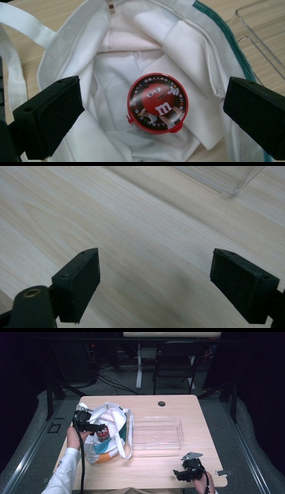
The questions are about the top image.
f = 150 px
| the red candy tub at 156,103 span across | 63 millimeters |
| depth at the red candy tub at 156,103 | 148 millimeters |
